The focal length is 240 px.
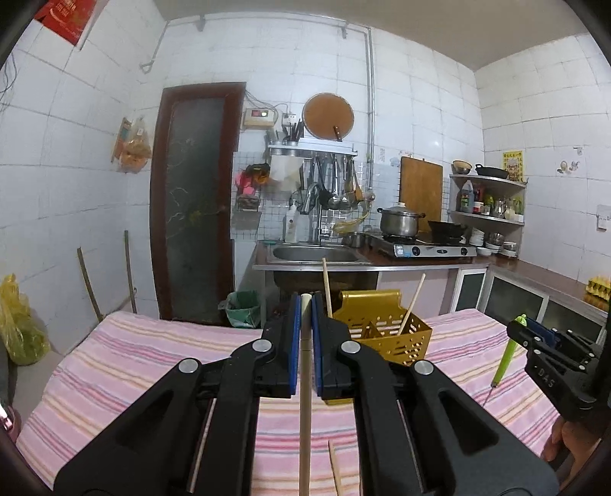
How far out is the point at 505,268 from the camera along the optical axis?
1123mm

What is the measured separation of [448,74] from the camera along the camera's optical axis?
154.9 cm

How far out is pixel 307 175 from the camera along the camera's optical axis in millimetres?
1496

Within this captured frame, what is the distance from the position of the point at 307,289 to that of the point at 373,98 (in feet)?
4.780

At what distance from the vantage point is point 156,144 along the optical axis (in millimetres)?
1344

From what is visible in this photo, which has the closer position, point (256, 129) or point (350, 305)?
point (350, 305)

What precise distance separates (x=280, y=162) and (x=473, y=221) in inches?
69.15

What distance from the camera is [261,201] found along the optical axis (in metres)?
1.525

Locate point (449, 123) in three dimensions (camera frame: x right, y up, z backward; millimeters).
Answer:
(1299, 1085, -1638)

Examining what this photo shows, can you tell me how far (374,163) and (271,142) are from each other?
29.10 inches

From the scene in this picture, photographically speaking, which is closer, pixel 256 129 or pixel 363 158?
pixel 256 129

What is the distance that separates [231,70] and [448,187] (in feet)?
6.510

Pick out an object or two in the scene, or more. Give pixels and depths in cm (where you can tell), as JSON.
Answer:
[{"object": "pot", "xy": [399, 221], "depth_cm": 128.5}, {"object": "yellow perforated utensil caddy", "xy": [386, 337], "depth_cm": 28.5}, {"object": "pale wooden chopstick", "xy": [304, 419]}, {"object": "dark door", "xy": [194, 198], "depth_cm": 148.3}, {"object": "sink counter", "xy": [316, 253]}]

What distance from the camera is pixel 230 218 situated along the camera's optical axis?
60.29 inches

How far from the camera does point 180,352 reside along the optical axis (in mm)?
369

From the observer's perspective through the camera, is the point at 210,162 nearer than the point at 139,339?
No

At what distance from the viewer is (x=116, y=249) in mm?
1289

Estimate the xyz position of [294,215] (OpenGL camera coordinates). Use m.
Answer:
(-0.068, 0.179, -1.523)
